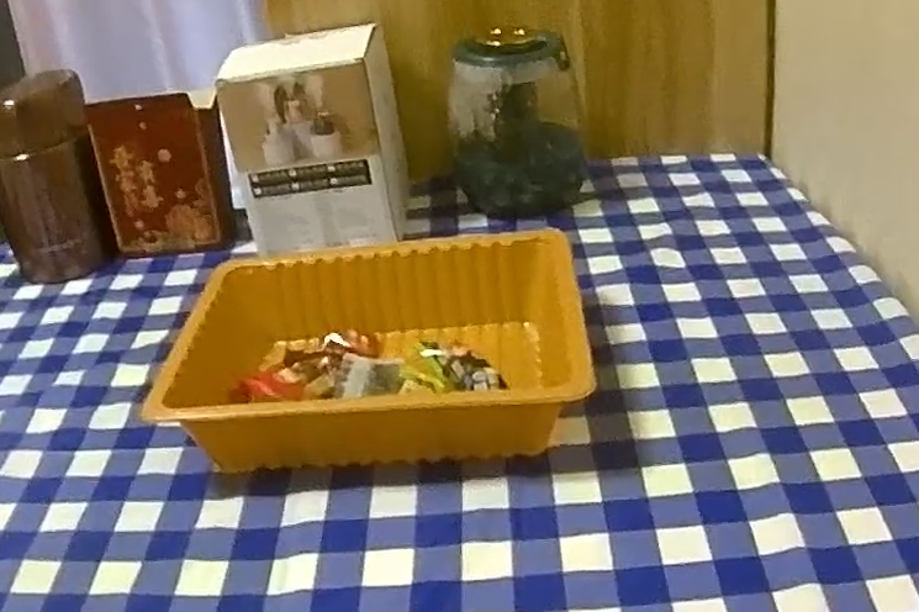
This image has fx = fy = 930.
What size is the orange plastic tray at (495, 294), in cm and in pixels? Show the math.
Actual span ≈ 27.8 cm
Opposite edges: (157, 379), (587, 336)
Apparent span = √((587 - 157)² + (379 - 336)²) = 432 px
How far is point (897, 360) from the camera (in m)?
0.597
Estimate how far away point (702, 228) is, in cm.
80.0
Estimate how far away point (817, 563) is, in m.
0.466
